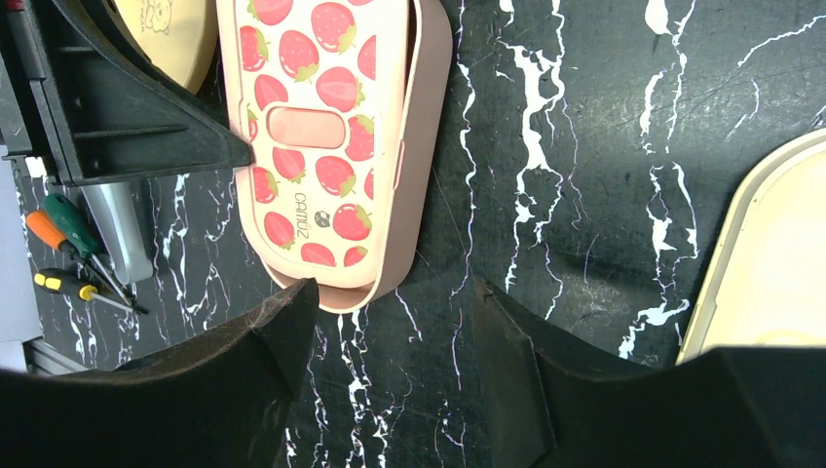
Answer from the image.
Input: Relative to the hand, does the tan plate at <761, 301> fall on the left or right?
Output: right
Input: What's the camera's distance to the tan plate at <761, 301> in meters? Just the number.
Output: 0.172
